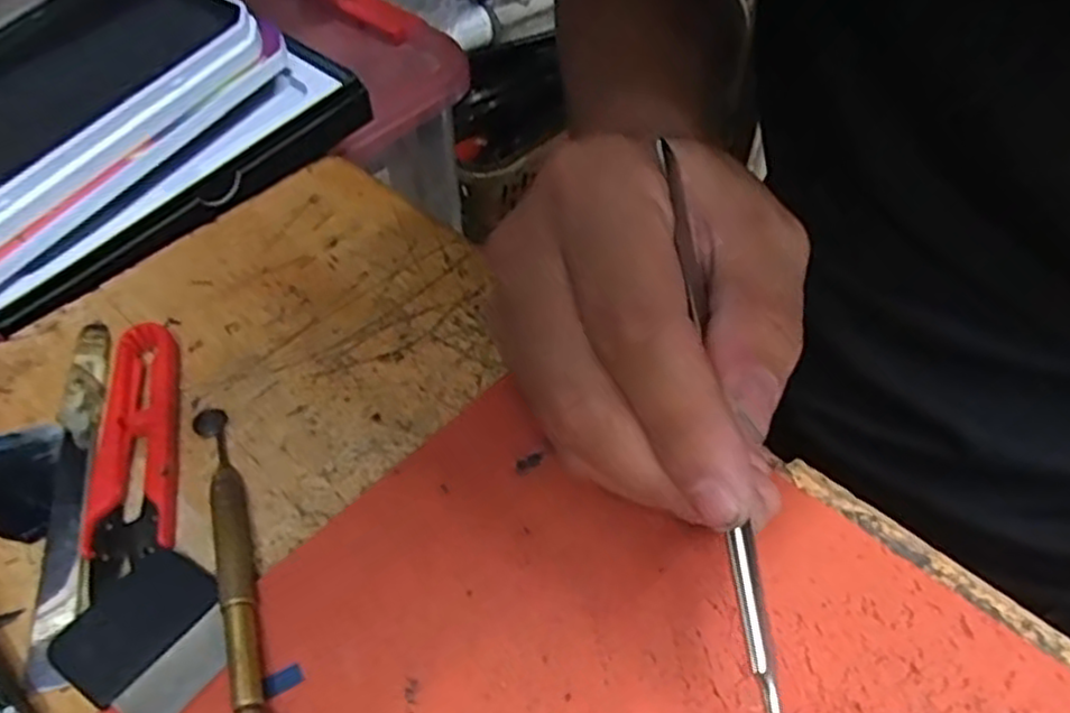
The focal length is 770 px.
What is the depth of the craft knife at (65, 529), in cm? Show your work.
Opposite edges: (94, 324), (46, 692)
Actual size across the view ≈ 11.2 cm
Size in the image = √((94 - 46)² + (692 - 324)²) = 371 px
Distance = focal length · actual size / size in the image = 770 · 11.2 / 371 = 23.2 cm
